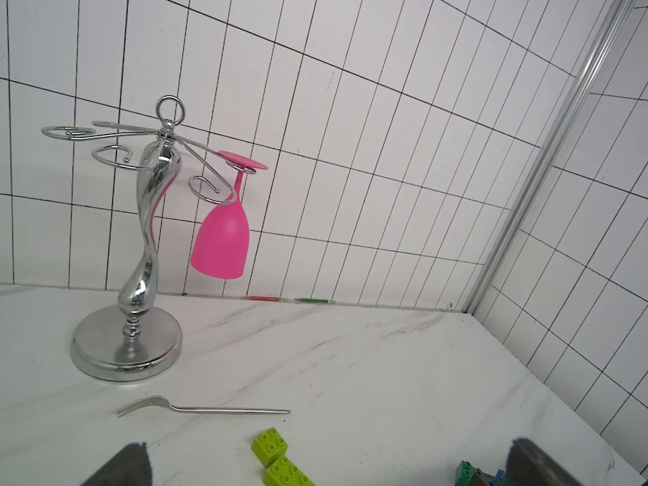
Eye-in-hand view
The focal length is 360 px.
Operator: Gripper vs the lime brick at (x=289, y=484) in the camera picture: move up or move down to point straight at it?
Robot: The answer is down.
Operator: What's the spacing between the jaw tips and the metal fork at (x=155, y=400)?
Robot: Estimated at 0.446 m.
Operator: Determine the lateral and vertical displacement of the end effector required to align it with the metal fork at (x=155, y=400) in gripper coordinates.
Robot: Move 0.214 m to the left and 0.282 m down.
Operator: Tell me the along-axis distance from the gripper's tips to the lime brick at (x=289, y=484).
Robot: 0.192 m ahead.
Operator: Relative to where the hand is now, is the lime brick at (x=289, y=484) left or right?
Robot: The lime brick at (x=289, y=484)? left.
